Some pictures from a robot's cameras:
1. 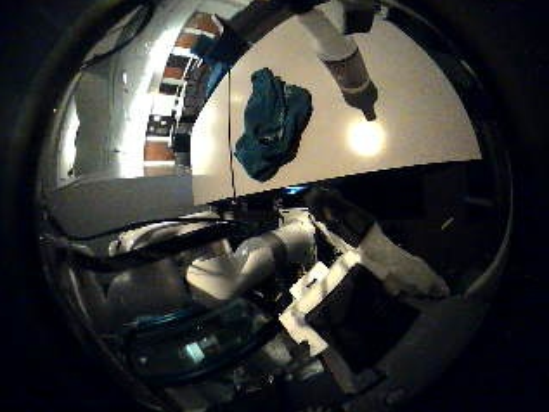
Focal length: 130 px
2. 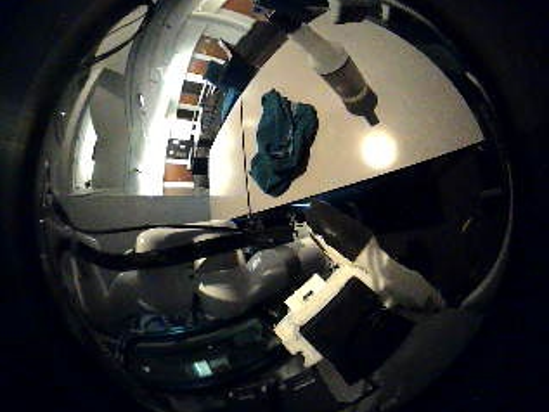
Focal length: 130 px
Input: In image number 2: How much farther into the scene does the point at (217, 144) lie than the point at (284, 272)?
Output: About 85.2 cm.
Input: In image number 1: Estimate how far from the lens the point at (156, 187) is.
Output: The depth is 153.6 cm.
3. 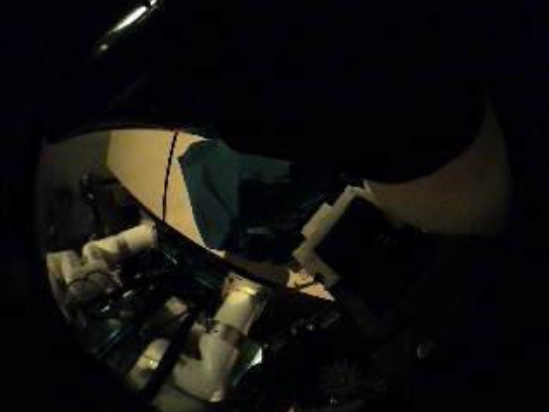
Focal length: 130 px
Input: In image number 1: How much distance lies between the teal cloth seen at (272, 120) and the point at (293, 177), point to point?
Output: Best guess: 19.4 cm.
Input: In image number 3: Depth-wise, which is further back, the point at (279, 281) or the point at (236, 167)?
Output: The point at (279, 281) is further away.
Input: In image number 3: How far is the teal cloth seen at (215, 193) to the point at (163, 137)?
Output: approx 26.8 cm
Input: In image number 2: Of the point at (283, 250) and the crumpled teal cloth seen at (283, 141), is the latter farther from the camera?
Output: yes
